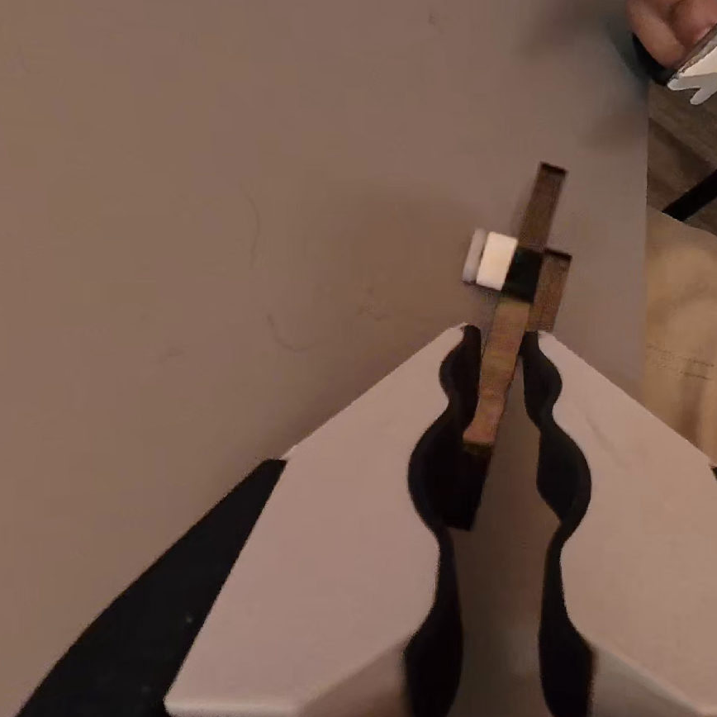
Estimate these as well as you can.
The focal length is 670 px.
- Can you tell me which is farther away, the point at (514, 204) or the point at (214, 524)?
- the point at (514, 204)
- What's the depth to the point at (182, 608)?
- 7.9 cm
- dist the point at (182, 608) to the point at (514, 204)?
- 16.7 cm
- Tell me the distance from the viewpoint to the point at (399, 379).
- 11.5 cm
- How far do you reckon the point at (399, 379) is from the point at (85, 306)?
- 6.6 cm
- I want the one farther from the camera, the point at (573, 287) or the point at (85, 306).
- the point at (573, 287)
